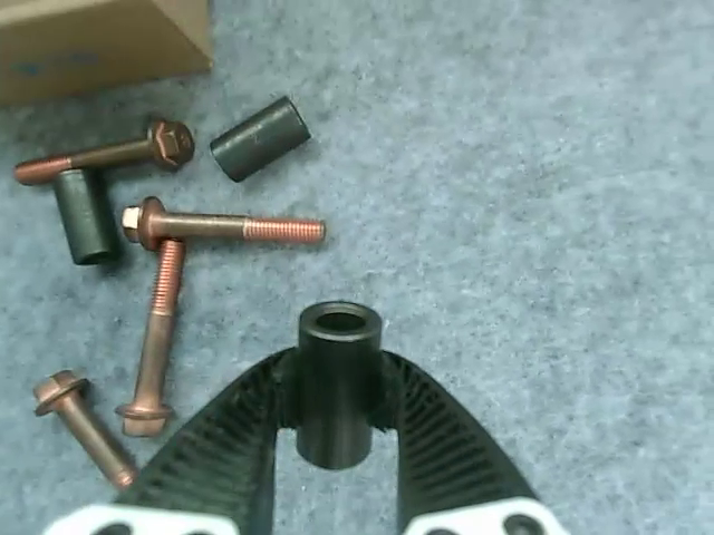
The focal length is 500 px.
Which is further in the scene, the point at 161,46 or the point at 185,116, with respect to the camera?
the point at 185,116

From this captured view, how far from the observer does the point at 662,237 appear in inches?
7.07

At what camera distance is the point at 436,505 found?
7.8 cm

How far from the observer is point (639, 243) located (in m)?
0.180

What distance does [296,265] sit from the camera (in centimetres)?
19.5

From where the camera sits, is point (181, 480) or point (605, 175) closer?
point (181, 480)

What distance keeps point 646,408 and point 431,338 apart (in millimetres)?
78

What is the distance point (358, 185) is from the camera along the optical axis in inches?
7.61

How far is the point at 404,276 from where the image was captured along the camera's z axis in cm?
19.0

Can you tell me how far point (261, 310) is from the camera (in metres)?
0.195

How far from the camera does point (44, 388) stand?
19.0cm

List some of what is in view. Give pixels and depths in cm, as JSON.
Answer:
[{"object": "dark sleeve", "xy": [88, 215], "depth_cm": 19.1}, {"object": "stray sleeve", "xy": [259, 138], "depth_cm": 18.3}, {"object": "black sleeve", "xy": [337, 390], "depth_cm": 10.7}]

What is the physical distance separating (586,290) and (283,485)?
0.133m

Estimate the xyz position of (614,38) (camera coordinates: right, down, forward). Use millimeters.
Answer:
(89, -84, 185)

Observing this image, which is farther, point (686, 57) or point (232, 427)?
point (686, 57)

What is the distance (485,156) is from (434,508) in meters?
0.140

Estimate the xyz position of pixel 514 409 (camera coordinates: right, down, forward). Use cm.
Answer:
(5.2, 5.1, 18.3)

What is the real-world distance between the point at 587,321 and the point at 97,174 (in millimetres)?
195
